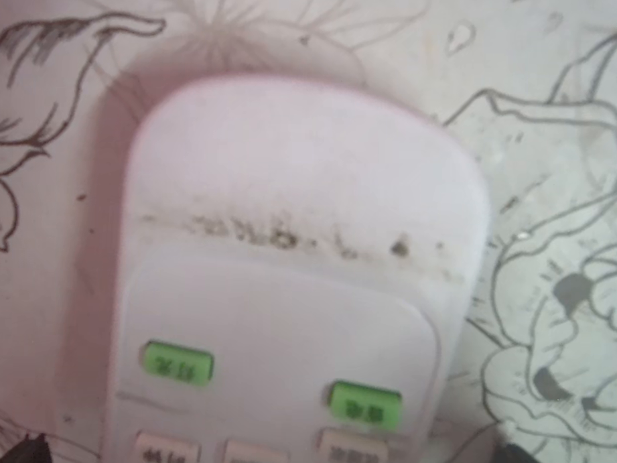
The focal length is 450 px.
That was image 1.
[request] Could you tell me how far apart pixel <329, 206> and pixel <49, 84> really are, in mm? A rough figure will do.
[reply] 55 mm.
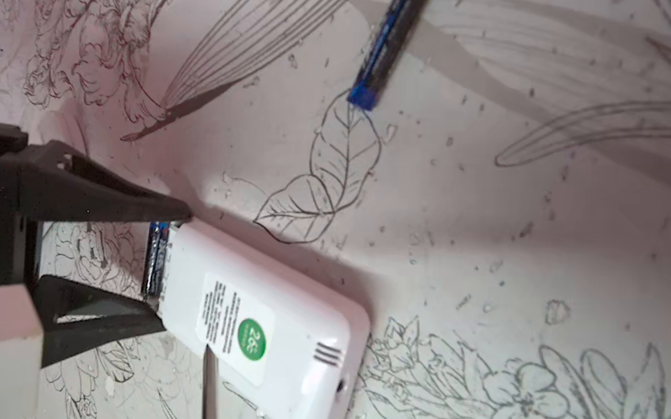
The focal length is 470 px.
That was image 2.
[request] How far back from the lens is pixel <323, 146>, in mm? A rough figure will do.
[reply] 190 mm.
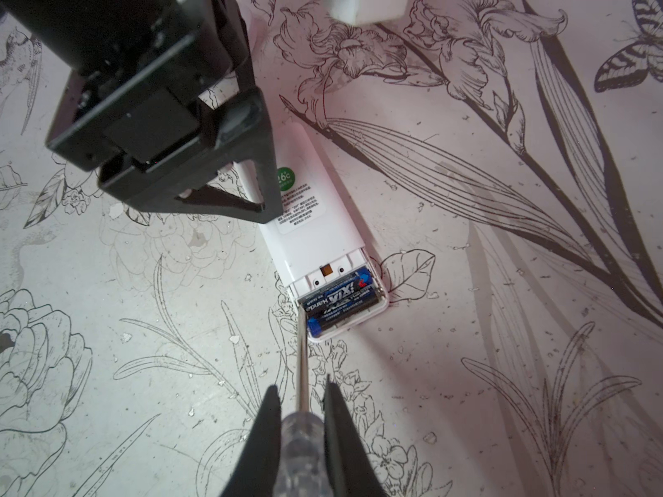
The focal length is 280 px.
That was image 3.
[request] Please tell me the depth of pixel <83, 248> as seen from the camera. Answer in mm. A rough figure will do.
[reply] 188 mm.
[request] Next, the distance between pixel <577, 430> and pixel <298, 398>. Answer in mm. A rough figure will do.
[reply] 158 mm.
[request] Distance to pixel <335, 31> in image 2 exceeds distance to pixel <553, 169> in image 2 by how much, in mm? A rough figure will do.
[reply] 36 mm.
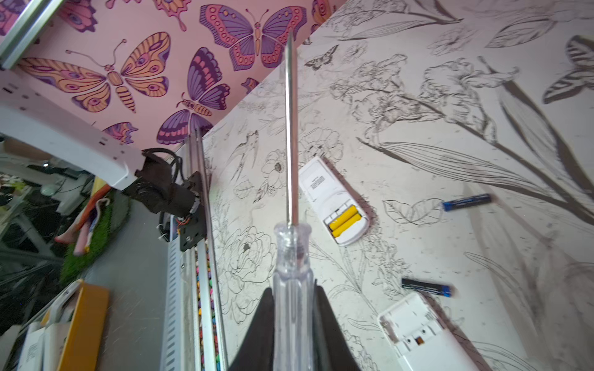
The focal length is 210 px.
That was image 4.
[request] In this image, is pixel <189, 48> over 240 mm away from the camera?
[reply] Yep.
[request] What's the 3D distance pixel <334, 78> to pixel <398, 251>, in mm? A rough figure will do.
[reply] 352 mm.
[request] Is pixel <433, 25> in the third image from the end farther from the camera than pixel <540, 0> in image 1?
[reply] Yep.
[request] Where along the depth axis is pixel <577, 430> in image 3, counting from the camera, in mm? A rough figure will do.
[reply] 160 mm.
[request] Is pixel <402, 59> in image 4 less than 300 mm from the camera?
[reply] Nope.
